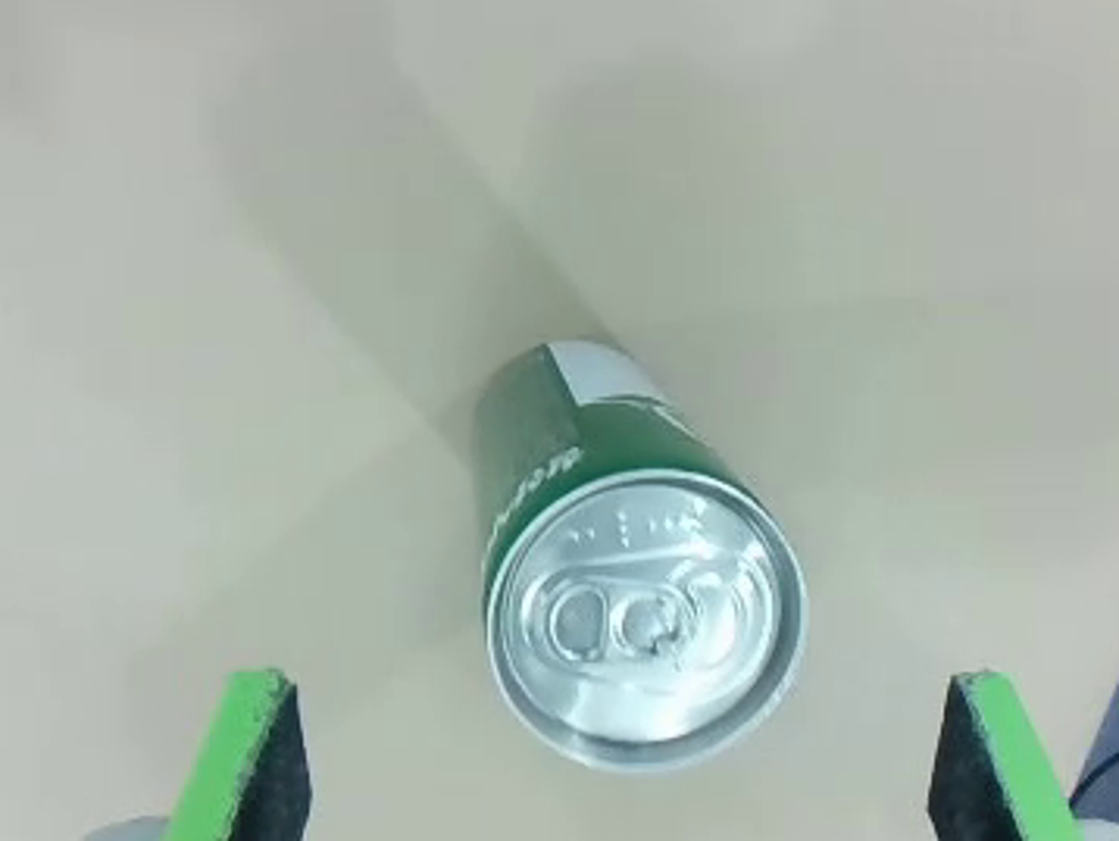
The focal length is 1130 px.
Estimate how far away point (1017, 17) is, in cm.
29.6
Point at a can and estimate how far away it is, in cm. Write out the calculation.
Pixel: (645, 601)
Endpoints: (486, 561), (789, 545)
Size in the image = √((789 − 486)² + (561 − 545)²) = 303 px
Real size ≈ 4.6 cm
Distance = focal length × real size / size in the image = 1130 × 4.6 / 303 = 17.2 cm
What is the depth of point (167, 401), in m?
0.282
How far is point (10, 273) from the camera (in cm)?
26.8
